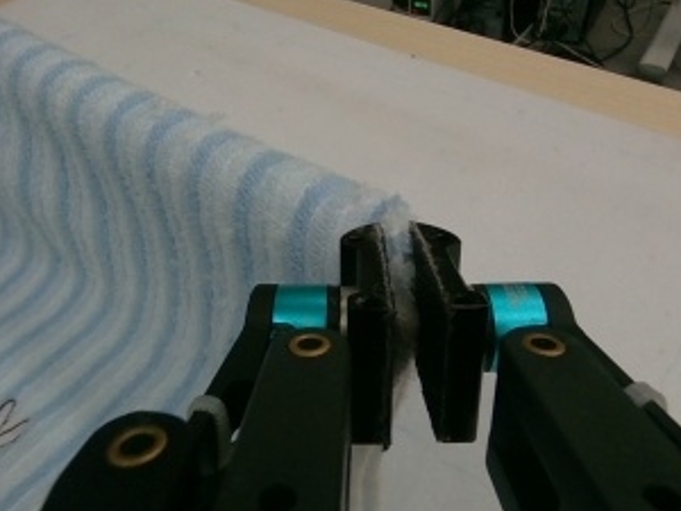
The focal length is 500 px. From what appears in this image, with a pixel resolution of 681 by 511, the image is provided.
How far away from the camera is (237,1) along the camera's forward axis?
0.409 meters

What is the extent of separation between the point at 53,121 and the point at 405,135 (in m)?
0.168

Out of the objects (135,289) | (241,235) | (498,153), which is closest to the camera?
(241,235)

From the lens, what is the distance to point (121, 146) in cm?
16.8

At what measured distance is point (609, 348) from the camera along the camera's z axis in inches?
7.11

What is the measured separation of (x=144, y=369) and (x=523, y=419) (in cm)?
15.7

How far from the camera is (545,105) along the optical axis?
274 mm

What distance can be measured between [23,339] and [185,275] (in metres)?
0.094

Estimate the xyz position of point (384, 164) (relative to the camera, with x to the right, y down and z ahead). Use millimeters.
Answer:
(23, -47, 257)

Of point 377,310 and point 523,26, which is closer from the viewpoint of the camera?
point 377,310

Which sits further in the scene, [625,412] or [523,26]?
[523,26]

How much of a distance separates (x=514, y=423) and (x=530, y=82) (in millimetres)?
274

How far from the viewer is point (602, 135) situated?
25.4 centimetres

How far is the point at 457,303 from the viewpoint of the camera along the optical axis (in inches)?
3.06

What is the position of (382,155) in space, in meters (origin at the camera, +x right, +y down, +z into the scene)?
(0.022, -0.053, 0.262)

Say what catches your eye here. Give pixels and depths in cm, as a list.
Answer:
- towel [91, 194]: 18.8 cm

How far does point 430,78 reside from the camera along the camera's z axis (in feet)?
0.997

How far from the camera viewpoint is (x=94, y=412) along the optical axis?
18.3 cm
